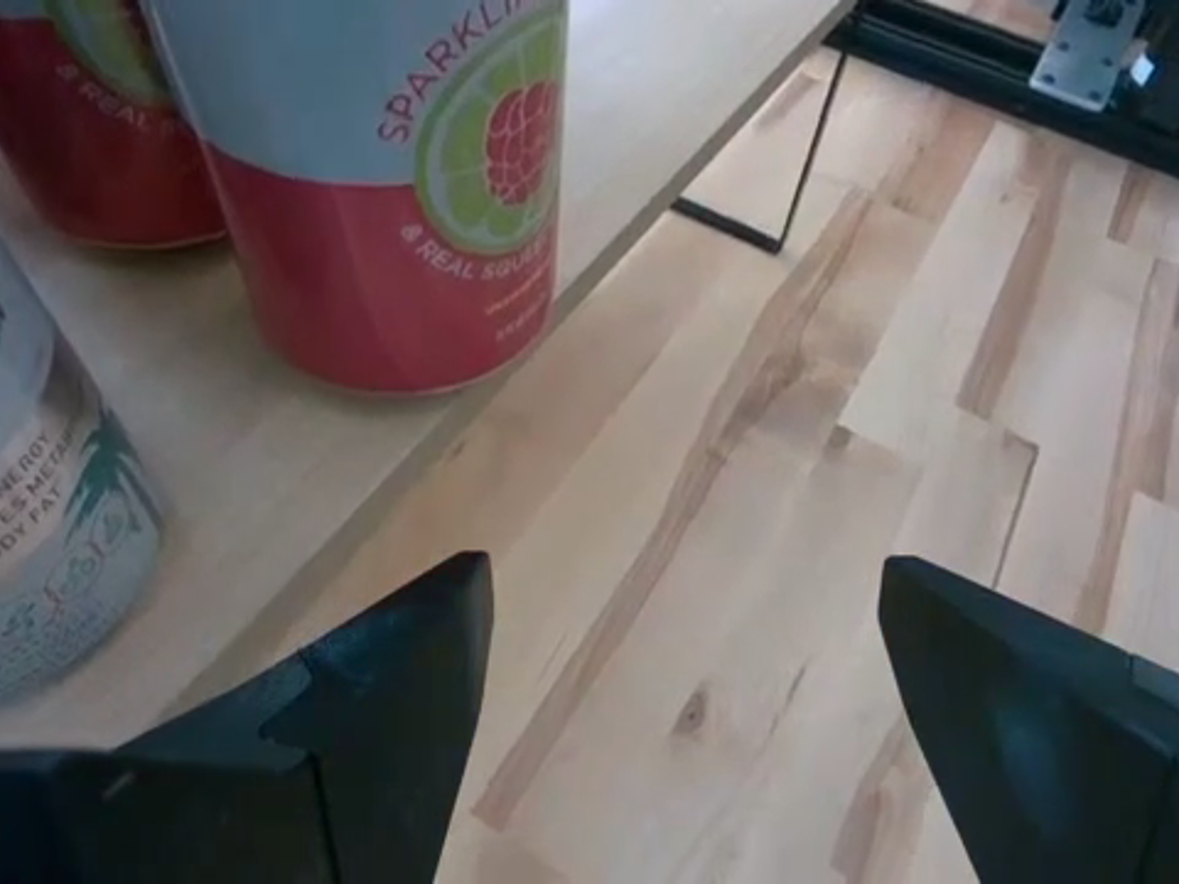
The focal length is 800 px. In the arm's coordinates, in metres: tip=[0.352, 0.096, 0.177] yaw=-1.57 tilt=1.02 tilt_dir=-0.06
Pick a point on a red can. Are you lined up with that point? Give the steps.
Red can: at (50, 60)
Going straight down, the gripper lands at: (588, 865)
Offset right in the picture ≈ -0.115 m
Offset up in the picture ≈ 0.090 m
Picture right, in the arm's axes = (cos(yaw), sin(yaw)) = (cos(-1.57), sin(-1.57)) = (0.001, -1.000)
Picture up, in the arm's axes = (-sin(yaw), cos(yaw)) = (1.000, 0.001)
Move = offset right × picture right + offset up × picture up = -0.115 × (0.001, -1.000) + 0.090 × (1.000, 0.001) = (0.090, 0.115) m
Target = tip + move = (0.352, 0.096) + (0.090, 0.115) = (0.442, 0.211) m
Length of the move = √(0.090² + 0.115²) = 0.146 m
Lined up (within 0.02 m)? 0.146 ≥ 0.02, so no
